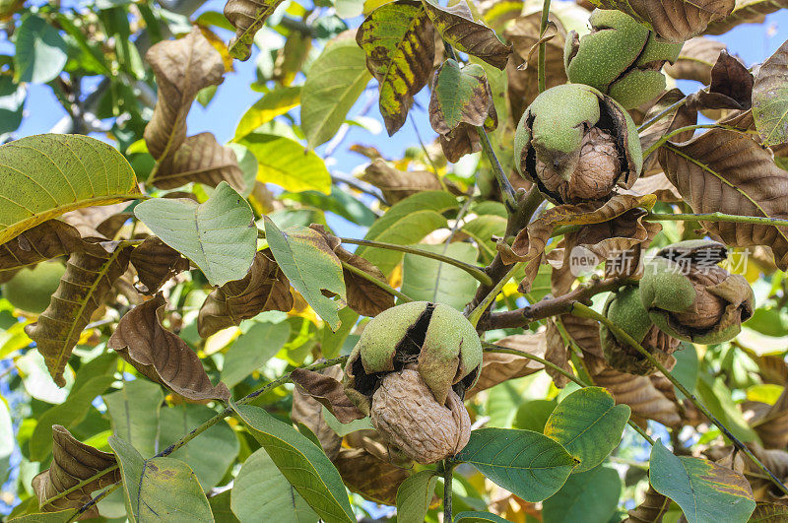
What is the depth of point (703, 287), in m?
0.503
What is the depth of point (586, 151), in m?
0.436
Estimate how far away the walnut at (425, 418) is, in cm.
39.9
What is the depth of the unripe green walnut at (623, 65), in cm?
46.1
